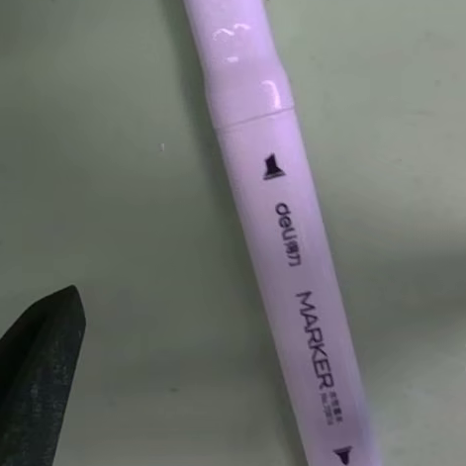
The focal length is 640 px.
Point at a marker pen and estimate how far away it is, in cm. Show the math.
Location: (295, 296)
Opposite edges: (262, 295), (337, 277)
Size in pixels = √((337 - 262)² + (295 - 277)²) = 77 px
Real size ≈ 1.5 cm
Distance from the camera = focal length × real size / size in pixels = 640 × 1.5 / 77 = 12.5 cm
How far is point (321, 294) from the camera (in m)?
0.127
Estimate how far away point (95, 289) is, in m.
0.140
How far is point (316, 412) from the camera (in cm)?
13.4
